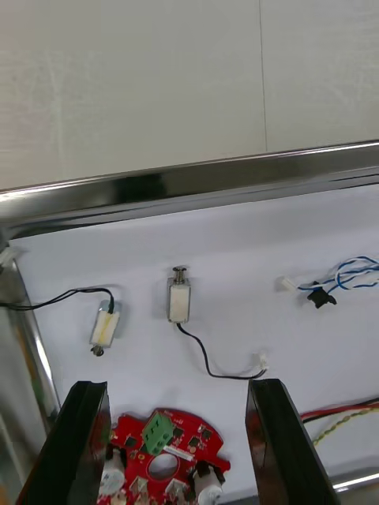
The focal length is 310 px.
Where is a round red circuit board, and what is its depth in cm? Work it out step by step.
Pixel: (191, 439)
Edge pixels: (127, 464), (221, 447)
Apparent size = sqrt((221 - 127)**2 + (464 - 447)**2) = 96 px
Actual size ~ 6.0 cm
Depth = focal length * actual size / apparent size = 310 * 6.0 / 96 = 19.4 cm
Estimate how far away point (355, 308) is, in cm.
18.8
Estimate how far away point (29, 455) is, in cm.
15.6
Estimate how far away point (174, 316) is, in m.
0.166
